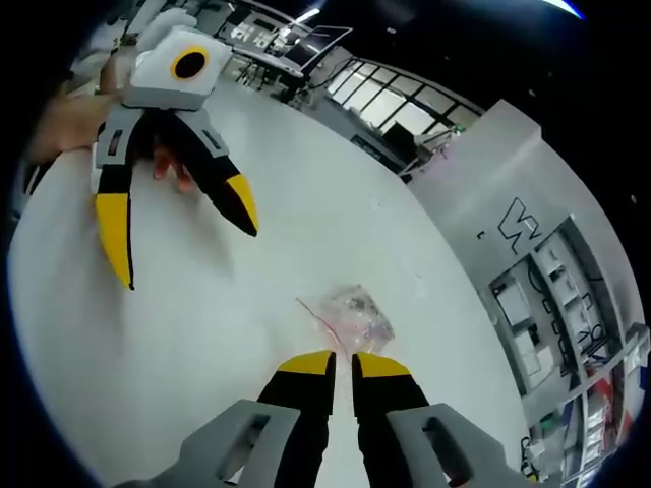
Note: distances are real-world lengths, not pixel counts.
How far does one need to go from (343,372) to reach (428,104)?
444.9 cm

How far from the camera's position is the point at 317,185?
1.186 ft

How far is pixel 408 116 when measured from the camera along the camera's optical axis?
3.376 meters

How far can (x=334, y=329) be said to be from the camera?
194 mm

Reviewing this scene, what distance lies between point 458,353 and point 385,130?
14.188 feet

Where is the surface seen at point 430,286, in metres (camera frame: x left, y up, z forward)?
(-0.201, -0.072, 0.435)

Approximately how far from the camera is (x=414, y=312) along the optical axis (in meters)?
0.317

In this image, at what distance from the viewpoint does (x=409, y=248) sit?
18.88 inches

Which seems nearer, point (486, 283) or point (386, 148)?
point (486, 283)

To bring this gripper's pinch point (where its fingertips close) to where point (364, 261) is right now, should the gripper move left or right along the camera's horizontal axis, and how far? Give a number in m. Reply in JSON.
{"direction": "right", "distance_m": 0.027}

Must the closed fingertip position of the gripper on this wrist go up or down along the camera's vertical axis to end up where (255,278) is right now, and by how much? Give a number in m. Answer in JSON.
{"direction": "up", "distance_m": 0.034}

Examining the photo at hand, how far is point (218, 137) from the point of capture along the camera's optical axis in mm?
144

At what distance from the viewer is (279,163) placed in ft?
1.057

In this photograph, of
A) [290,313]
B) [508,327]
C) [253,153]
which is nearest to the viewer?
[290,313]

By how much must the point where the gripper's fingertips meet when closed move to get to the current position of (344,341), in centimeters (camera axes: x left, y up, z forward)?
(0.5, -2.8, 6.6)

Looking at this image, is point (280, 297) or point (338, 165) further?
point (338, 165)

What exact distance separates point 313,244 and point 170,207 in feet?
0.537

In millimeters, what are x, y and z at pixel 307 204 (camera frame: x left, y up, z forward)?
(43, 69, 299)

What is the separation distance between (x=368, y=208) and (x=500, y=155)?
2666 millimetres

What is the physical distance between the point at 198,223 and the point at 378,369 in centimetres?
17.8

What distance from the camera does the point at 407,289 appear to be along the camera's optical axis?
0.346 meters

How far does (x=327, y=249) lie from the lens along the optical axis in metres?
0.265

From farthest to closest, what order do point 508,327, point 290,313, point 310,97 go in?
point 310,97, point 508,327, point 290,313

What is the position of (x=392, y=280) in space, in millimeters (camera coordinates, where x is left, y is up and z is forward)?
(-85, -42, 330)

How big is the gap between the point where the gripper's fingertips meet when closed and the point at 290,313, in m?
0.069

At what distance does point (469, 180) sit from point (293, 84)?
244.0 cm

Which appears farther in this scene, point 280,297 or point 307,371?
point 280,297
